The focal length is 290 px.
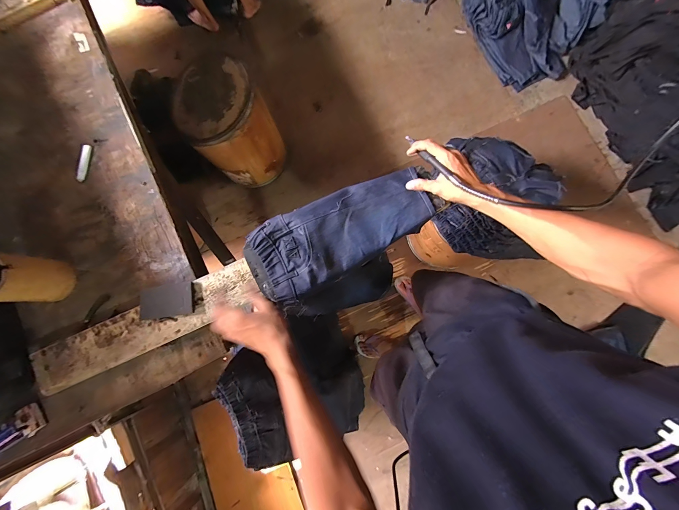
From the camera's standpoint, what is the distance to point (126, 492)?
3.345 ft

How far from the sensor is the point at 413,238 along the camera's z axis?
144.8cm

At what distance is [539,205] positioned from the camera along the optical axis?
0.43 metres

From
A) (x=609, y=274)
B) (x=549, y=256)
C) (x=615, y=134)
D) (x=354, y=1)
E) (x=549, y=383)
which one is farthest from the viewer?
(x=354, y=1)

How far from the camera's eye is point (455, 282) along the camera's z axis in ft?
2.23

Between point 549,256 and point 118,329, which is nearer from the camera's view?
point 549,256

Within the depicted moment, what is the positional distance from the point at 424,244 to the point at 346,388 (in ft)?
2.34

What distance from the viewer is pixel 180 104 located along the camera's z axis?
1.19 m

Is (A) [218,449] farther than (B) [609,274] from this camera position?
Yes

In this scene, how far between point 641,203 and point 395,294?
1512mm

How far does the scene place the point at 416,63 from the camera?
187.6cm

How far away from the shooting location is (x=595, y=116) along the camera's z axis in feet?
5.57

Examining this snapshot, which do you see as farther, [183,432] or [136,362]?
[183,432]

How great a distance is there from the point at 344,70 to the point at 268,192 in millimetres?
902

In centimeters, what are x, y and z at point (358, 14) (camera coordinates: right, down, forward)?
(12.6, -162.0, 192.2)

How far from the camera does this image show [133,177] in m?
0.69

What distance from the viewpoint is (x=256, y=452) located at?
799 millimetres

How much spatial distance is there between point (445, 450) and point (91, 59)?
1.14 meters

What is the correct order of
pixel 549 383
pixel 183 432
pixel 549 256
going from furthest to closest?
pixel 183 432 → pixel 549 256 → pixel 549 383

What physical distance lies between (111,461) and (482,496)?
1.33 metres

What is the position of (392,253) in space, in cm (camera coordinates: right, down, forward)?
(28.2, -0.8, 153.1)

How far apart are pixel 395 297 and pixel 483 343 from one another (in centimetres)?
109.4

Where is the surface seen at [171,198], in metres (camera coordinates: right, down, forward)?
(-0.417, -0.141, 0.709)
